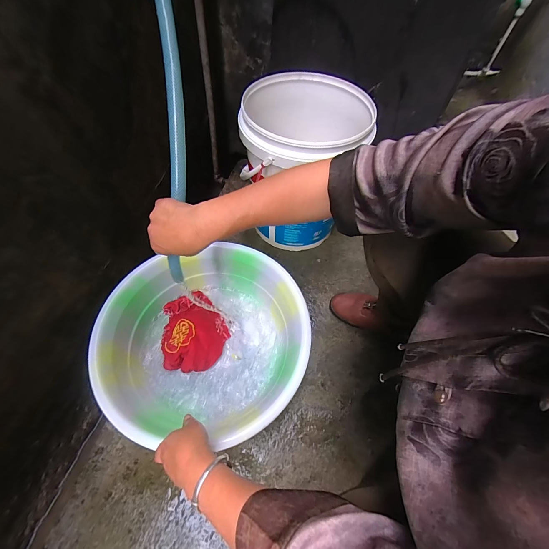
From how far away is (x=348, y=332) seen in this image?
704mm

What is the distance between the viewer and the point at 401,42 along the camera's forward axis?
0.72 meters

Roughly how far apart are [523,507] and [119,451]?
0.64 metres

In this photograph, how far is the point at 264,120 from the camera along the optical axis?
682 mm

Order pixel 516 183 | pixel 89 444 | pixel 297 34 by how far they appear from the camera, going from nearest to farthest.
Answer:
pixel 516 183 < pixel 89 444 < pixel 297 34

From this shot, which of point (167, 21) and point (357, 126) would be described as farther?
point (357, 126)

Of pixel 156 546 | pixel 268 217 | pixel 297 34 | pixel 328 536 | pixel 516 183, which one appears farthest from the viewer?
pixel 297 34

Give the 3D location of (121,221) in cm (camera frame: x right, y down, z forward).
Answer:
(-33.7, -11.7, 60.7)

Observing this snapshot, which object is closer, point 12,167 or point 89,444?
point 12,167

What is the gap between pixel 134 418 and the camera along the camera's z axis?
0.46m

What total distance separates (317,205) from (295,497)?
12.67 inches

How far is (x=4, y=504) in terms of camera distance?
507 millimetres

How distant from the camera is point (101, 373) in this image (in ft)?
1.60

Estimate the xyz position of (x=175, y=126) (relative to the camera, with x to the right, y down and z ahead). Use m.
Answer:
(-0.131, -0.196, 0.364)

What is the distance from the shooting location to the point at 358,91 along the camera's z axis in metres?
0.63

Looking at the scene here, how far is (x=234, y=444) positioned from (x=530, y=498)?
1.284 ft

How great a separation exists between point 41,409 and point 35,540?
273 mm

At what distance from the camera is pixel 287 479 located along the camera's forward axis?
0.53m

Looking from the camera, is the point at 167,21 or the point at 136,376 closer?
the point at 167,21

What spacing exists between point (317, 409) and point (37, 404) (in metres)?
0.55

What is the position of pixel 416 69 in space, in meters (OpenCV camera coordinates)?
(0.408, -0.591, 0.796)

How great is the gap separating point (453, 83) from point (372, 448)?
0.99 m

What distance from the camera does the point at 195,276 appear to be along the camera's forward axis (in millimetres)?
692
